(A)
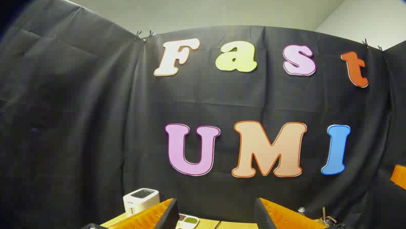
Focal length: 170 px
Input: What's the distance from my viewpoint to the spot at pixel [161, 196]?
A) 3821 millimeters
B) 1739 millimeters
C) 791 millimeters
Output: C
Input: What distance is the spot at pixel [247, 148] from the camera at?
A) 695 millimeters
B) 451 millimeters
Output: A
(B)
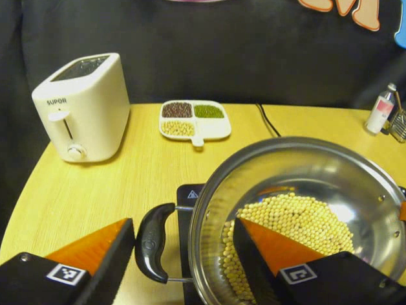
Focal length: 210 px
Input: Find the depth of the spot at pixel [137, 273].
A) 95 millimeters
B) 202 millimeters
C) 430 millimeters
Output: B
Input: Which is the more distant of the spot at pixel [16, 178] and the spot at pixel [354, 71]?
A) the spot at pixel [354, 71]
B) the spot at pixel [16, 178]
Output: A
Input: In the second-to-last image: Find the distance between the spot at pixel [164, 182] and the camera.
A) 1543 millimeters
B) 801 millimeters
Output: B
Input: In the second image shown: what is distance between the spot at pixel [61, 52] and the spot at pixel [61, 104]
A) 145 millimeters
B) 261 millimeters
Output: B
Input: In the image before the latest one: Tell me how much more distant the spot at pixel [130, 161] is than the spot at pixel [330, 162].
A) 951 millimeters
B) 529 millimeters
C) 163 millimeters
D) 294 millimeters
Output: D
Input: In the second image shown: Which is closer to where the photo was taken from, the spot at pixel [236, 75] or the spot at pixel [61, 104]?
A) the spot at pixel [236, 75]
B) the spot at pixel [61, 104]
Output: B
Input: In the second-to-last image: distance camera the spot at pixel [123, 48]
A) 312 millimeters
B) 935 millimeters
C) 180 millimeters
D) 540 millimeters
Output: B
